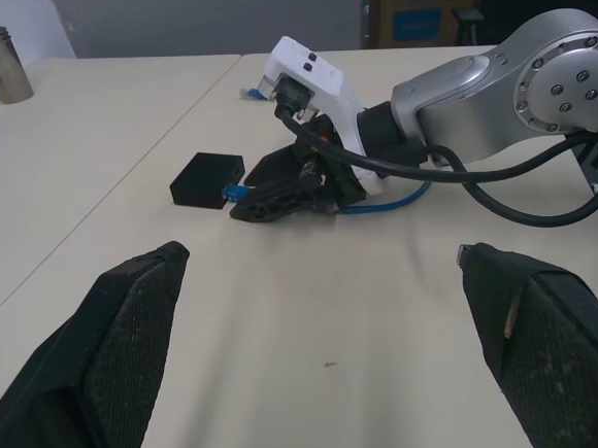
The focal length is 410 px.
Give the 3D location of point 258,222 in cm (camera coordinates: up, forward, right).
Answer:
(0.1, 31.8, -3.2)

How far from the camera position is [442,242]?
0.281m

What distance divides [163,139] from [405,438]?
391 millimetres

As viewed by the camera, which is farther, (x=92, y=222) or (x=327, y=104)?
(x=92, y=222)

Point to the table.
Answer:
(84, 129)

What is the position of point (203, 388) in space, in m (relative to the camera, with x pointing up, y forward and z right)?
(-0.090, 0.220, -0.052)

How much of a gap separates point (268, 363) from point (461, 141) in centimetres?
17.5

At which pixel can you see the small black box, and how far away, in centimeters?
[207, 178], 34.2 centimeters

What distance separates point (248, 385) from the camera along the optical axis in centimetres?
21.9

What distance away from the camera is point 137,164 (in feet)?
1.381

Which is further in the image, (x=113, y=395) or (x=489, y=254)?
(x=489, y=254)

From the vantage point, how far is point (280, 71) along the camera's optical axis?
0.762ft

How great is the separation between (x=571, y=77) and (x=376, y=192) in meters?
0.126

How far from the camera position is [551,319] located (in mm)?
68

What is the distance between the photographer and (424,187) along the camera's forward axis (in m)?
0.323

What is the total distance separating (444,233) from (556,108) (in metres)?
0.102

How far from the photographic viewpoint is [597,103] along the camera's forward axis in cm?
21.9

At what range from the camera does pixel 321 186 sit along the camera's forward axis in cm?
27.7

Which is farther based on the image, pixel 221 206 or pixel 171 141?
pixel 171 141
